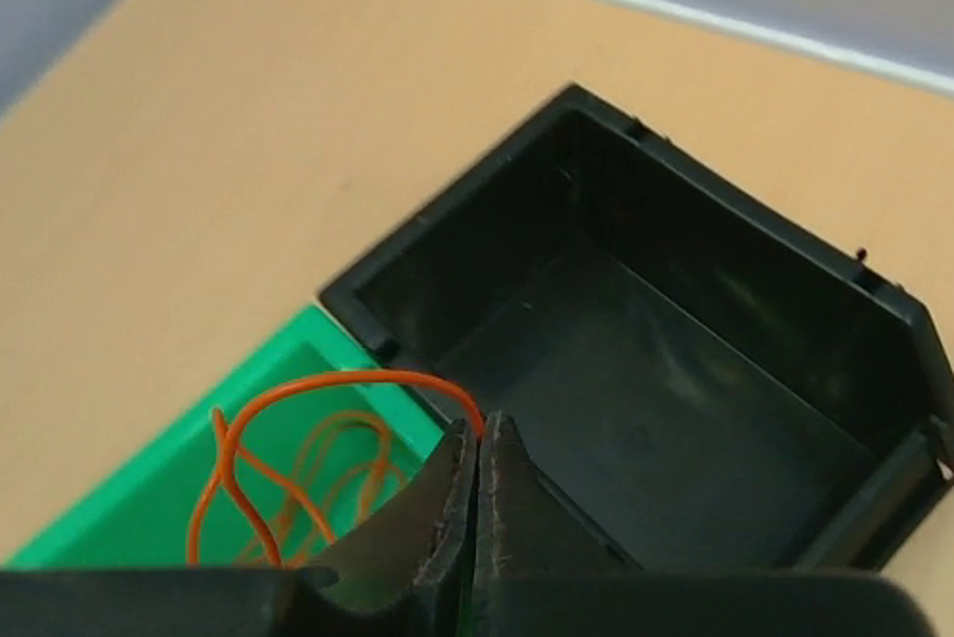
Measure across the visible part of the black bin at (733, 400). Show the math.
Physical span: about 18.1 cm
Edges: (461, 176), (901, 538)
Span in pixels = sqrt((901 - 461)^2 + (538 - 176)^2) = 570 px
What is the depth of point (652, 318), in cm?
30.5
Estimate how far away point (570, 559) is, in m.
0.08
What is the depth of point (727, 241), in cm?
24.6
